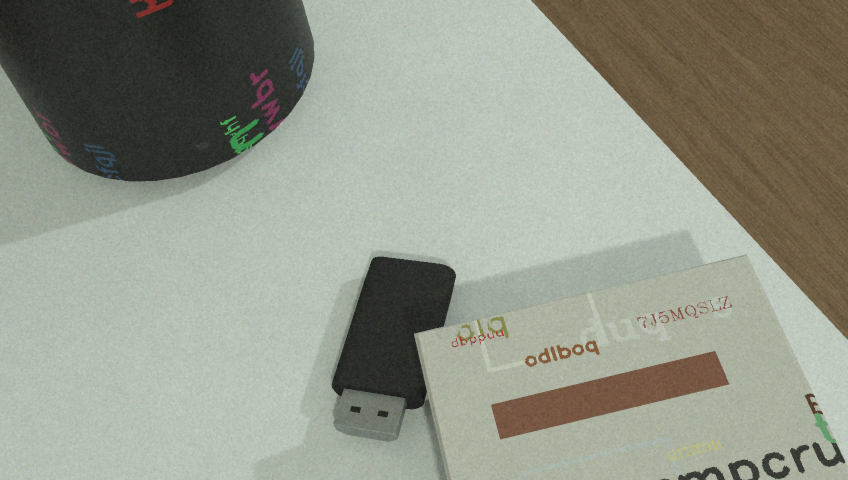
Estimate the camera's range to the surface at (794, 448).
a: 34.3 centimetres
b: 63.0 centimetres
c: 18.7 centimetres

c

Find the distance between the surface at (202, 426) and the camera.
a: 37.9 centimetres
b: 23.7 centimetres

b

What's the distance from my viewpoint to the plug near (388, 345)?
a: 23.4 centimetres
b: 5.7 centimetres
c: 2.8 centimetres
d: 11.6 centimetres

a

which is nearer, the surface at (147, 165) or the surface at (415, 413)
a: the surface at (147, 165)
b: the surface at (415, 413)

b

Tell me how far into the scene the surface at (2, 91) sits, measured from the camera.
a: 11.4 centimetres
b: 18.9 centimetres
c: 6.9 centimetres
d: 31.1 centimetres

d

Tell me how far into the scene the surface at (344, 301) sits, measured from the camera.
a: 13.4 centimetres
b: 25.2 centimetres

b

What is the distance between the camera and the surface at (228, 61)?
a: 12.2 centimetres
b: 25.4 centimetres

b

